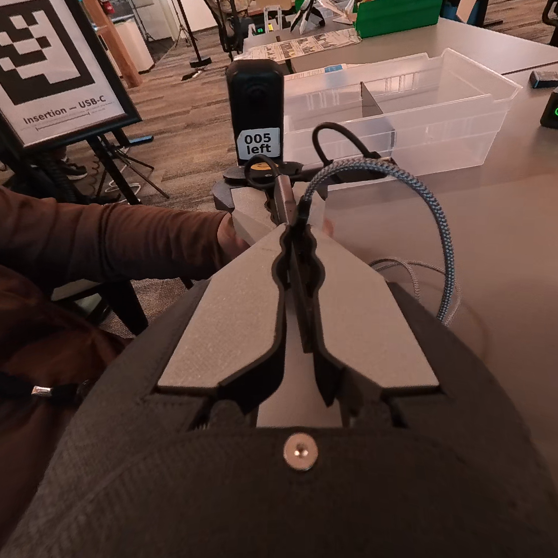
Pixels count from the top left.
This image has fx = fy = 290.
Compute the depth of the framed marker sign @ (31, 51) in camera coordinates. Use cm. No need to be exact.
55 centimetres
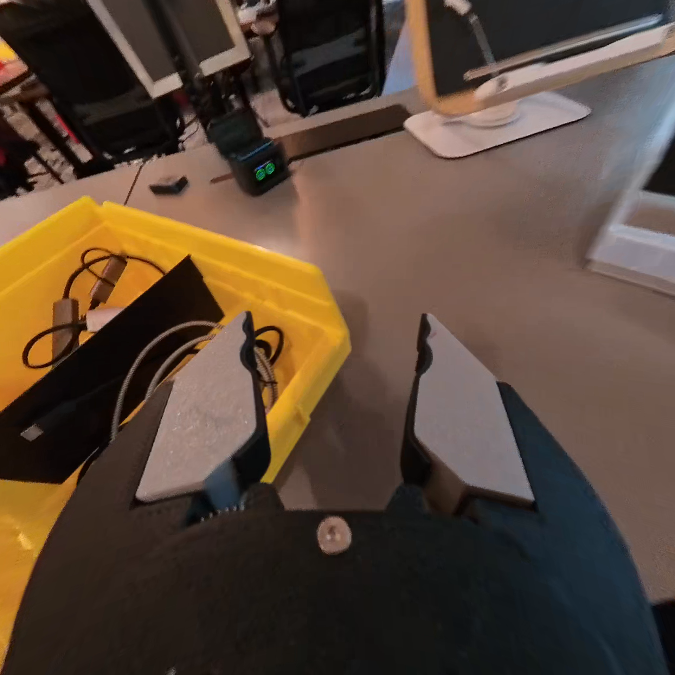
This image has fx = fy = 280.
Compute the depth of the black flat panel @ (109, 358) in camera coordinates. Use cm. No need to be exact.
21 centimetres
